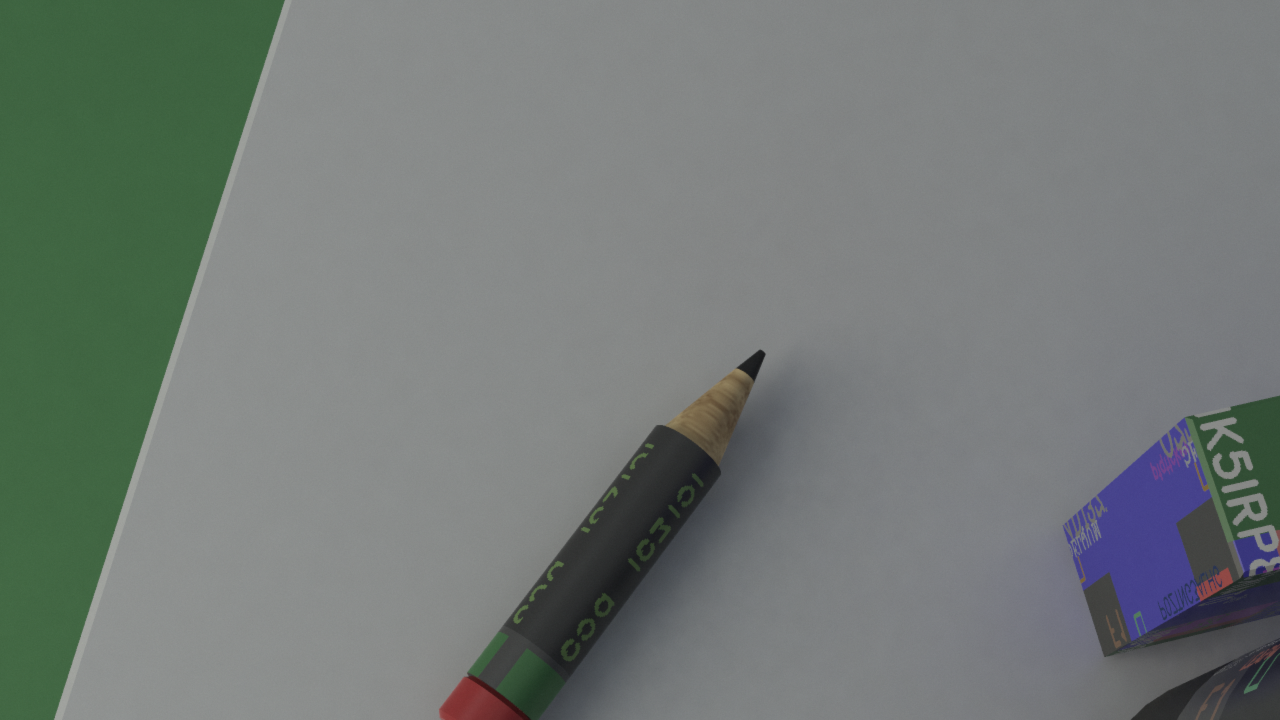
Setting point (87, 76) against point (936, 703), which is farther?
point (87, 76)

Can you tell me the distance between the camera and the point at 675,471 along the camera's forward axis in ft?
1.148

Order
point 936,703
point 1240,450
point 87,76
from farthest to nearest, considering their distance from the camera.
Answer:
point 87,76, point 936,703, point 1240,450

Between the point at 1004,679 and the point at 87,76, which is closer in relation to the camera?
the point at 1004,679

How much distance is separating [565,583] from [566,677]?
1.7cm

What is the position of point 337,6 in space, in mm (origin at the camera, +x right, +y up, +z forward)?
(-64, 75, 395)

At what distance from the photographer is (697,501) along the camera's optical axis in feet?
1.161

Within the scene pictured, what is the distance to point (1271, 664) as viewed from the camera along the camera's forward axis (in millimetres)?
280

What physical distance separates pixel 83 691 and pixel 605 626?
9.8 centimetres

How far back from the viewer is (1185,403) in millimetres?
375

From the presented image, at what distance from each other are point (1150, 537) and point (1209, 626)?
4.0 centimetres

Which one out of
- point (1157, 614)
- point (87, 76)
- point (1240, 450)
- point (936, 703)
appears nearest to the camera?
point (1240, 450)

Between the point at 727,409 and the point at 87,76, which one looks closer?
the point at 727,409

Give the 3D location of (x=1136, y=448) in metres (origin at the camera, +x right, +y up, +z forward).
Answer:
(0.099, -0.018, 0.372)

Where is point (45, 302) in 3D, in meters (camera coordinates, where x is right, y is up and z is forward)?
(-0.382, 0.037, 1.202)

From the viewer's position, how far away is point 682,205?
15.12 inches

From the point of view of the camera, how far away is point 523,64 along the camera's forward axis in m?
0.392

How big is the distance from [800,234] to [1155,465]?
0.099 metres

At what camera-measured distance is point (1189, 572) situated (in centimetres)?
30.6

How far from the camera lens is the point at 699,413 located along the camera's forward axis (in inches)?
14.04

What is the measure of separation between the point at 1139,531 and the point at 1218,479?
3.6 centimetres

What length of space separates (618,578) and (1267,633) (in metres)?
0.127

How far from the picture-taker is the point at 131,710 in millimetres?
347
